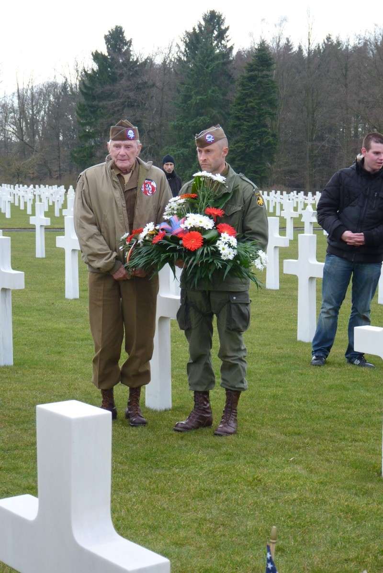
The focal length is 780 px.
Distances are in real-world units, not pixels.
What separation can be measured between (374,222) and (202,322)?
2386 mm

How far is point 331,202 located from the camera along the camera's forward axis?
6.80 meters

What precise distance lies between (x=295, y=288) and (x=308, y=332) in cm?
463

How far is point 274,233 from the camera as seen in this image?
12.5 m

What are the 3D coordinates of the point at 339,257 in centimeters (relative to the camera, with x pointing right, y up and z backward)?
(130, 25, -682)

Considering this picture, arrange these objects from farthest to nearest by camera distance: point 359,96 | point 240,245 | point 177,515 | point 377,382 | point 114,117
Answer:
point 114,117 > point 359,96 > point 377,382 > point 240,245 > point 177,515

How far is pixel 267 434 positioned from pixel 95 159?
5255cm

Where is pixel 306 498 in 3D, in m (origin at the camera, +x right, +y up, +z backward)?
(0.57, -1.05, -3.86)

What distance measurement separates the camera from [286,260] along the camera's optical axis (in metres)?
8.10

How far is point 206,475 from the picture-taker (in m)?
4.18

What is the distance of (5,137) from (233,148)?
64.1 feet

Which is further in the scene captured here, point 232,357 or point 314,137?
point 314,137

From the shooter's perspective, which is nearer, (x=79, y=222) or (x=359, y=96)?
(x=79, y=222)

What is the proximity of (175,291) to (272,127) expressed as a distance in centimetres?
4313

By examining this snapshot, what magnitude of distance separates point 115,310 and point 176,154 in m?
46.0

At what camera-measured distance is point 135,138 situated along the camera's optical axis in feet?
16.2

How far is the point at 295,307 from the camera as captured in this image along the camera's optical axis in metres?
10.9

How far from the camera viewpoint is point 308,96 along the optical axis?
50469 mm

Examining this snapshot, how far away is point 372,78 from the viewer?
42031mm

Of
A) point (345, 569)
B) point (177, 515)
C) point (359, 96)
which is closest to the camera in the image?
point (345, 569)

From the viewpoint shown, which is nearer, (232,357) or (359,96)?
(232,357)

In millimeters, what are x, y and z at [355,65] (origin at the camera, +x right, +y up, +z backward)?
(9832, 13277, -46625)

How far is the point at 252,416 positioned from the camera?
5.38 metres
